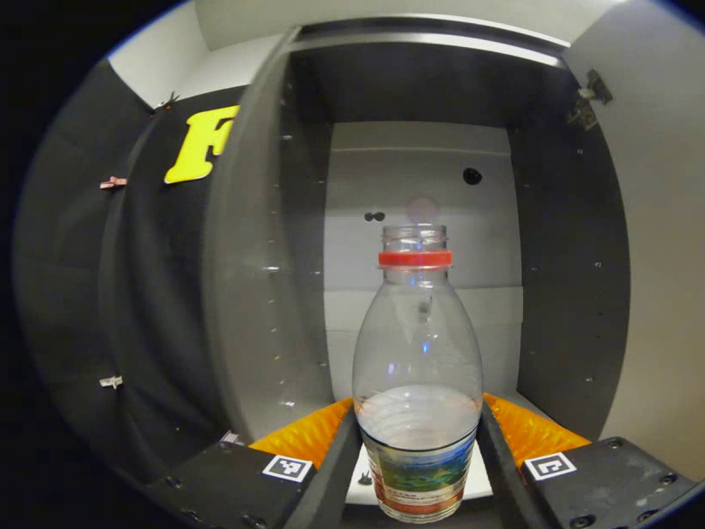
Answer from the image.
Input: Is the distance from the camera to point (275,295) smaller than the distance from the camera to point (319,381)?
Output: Yes.
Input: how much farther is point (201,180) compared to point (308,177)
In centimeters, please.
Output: Roughly 31.8 cm.
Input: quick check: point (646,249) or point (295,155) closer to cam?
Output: Point (646,249).
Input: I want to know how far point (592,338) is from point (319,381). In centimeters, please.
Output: Roughly 39.0 cm.
